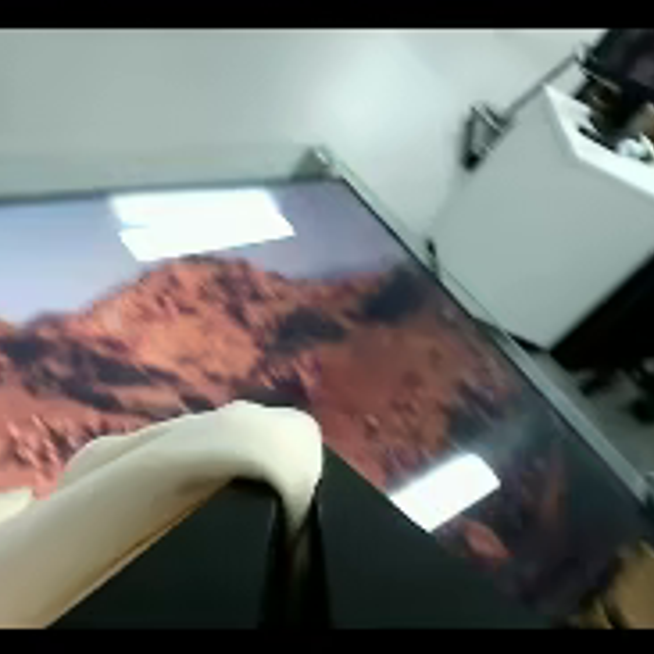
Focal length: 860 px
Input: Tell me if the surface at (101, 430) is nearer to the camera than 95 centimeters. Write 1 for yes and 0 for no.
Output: 1
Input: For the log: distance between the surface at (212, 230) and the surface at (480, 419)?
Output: 395 millimeters
